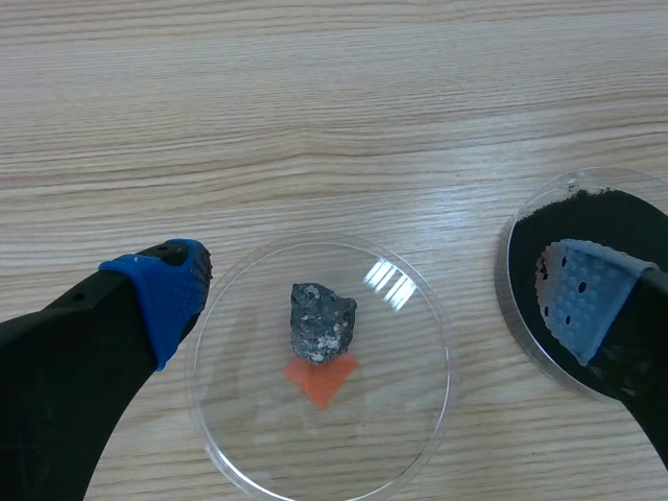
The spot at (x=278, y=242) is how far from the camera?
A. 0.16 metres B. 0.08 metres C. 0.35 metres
A
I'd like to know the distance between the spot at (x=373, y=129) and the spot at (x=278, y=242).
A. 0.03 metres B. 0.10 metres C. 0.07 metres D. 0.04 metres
C
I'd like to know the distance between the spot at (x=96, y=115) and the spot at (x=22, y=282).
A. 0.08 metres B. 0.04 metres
A
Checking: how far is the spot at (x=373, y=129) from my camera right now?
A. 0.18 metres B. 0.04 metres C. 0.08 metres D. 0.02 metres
A
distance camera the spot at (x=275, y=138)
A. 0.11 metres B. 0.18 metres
B
